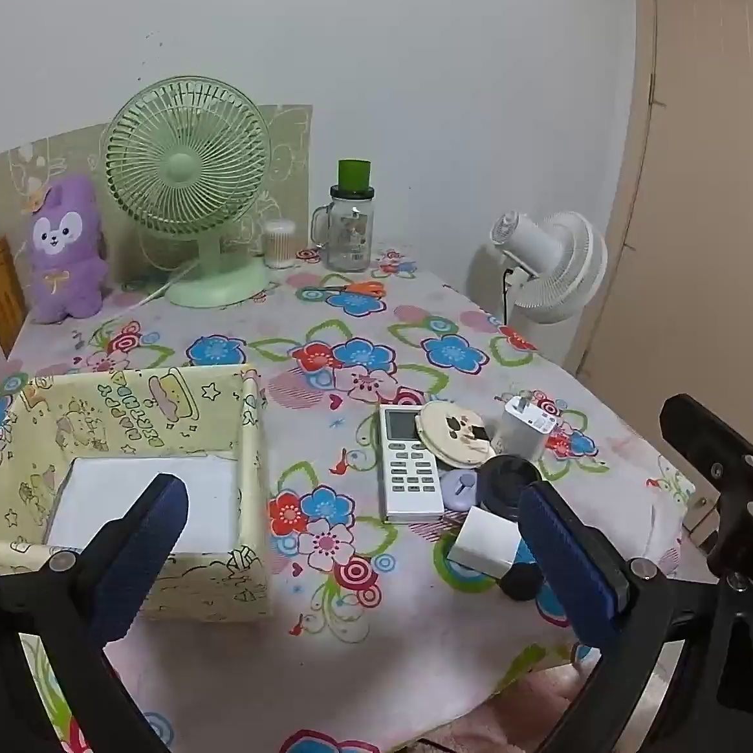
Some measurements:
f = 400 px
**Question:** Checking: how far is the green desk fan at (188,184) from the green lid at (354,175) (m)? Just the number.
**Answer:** 0.273

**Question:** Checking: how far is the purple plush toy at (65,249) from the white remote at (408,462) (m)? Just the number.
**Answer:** 0.547

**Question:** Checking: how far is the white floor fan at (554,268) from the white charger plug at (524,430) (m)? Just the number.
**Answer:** 0.641

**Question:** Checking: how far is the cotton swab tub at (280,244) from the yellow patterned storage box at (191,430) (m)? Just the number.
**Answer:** 0.439

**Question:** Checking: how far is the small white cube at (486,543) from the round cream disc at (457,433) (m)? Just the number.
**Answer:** 0.113

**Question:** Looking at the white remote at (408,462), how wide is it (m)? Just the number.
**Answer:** 0.045

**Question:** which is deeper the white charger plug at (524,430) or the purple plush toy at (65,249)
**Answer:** purple plush toy

